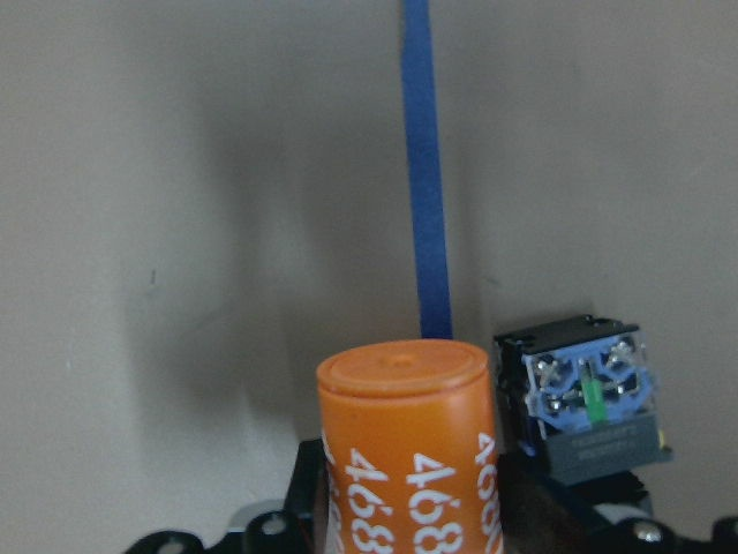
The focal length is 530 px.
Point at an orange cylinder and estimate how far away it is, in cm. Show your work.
Pixel: (406, 404)
Endpoints: (326, 453), (495, 444)
Size in the image = √((495 − 326)² + (453 − 444)²) = 169 px
Real size ≈ 4.1 cm
Distance from the camera = focal length × real size ÷ size in the image = 530 × 4.1 ÷ 169 = 12.9 cm
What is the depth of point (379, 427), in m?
0.119
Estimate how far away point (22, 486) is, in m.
0.161
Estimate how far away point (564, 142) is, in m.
0.167
